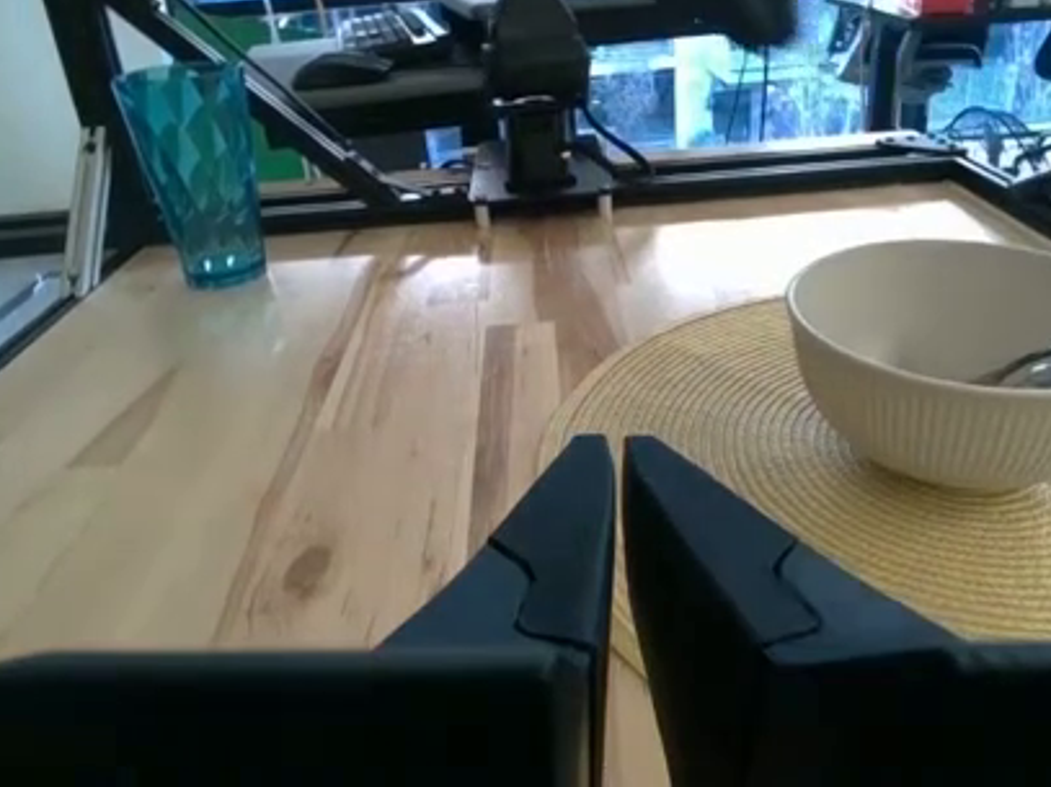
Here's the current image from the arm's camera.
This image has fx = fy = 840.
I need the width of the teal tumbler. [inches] 3
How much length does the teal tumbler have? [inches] 6
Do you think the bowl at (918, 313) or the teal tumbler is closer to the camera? bowl
